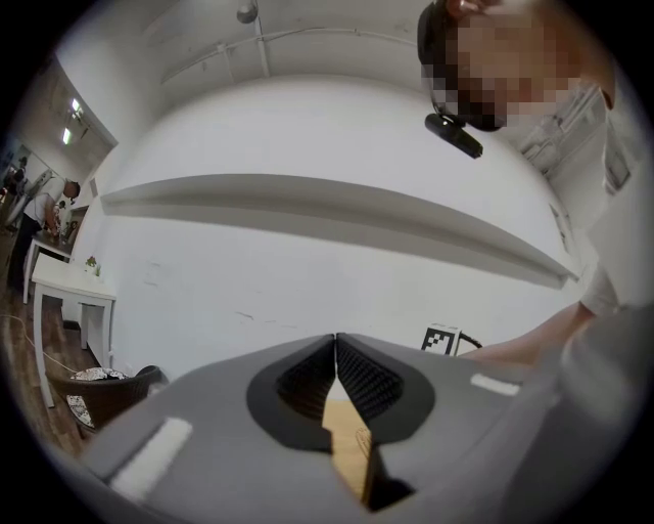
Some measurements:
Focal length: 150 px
Input: Which has the larger depth value, the spot at pixel column 409, row 235 or the spot at pixel column 339, row 320?
Output: The spot at pixel column 409, row 235
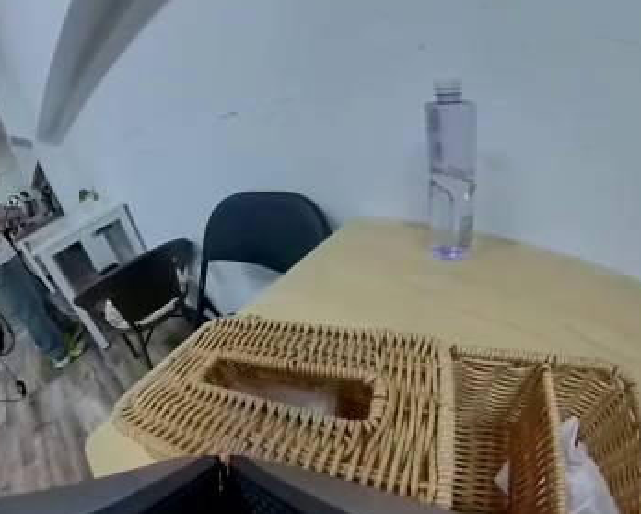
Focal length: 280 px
Input: Which has the larger depth value, the spot at pixel column 271, row 175 or the spot at pixel column 391, row 163?
Output: The spot at pixel column 271, row 175
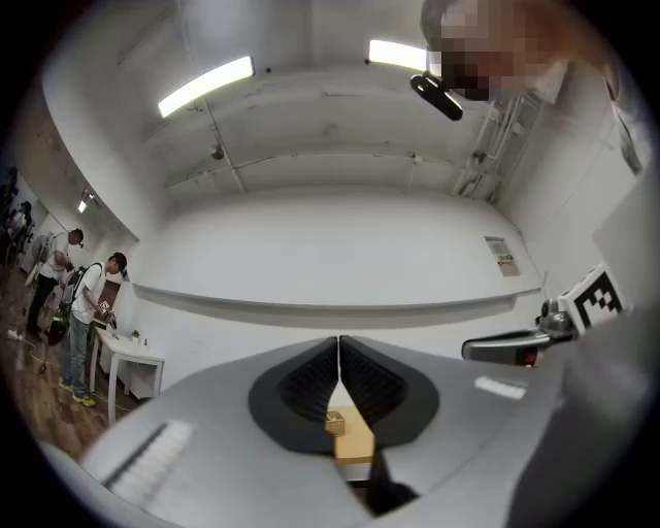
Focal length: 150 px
Input: Which has the larger depth value, the spot at pixel column 363, row 354 or the spot at pixel column 417, row 189?
Output: The spot at pixel column 417, row 189
